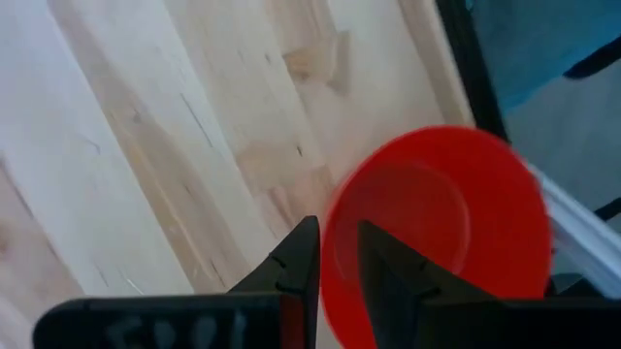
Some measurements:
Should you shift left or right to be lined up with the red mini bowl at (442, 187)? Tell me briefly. Looks like right.
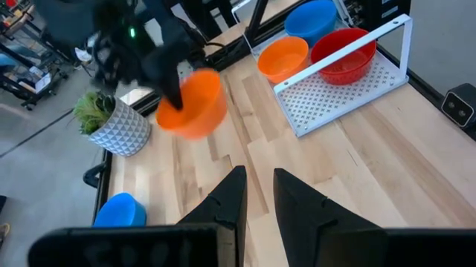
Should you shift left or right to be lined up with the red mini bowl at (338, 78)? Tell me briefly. Looks like right.
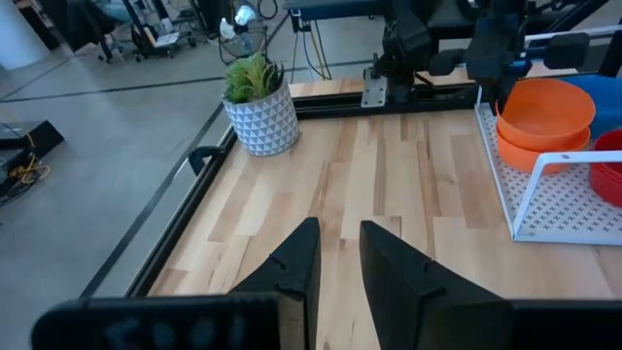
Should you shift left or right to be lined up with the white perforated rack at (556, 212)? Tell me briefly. Looks like right.
